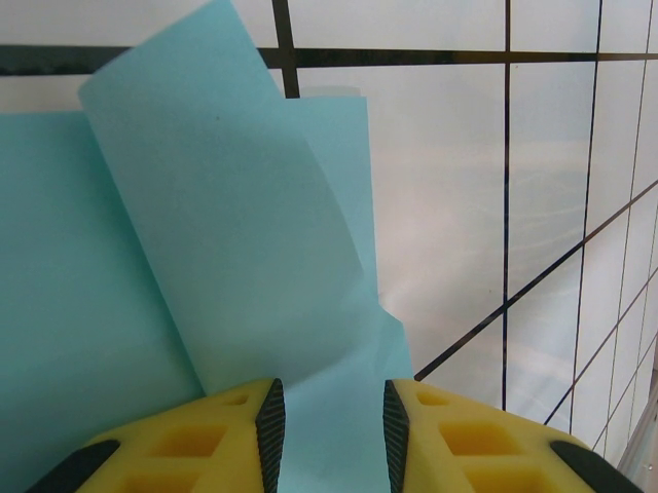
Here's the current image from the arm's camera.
how far is the paper at [236, 236] away from the gripper tips
Tell me briefly.
=> That's about 4.3 cm.
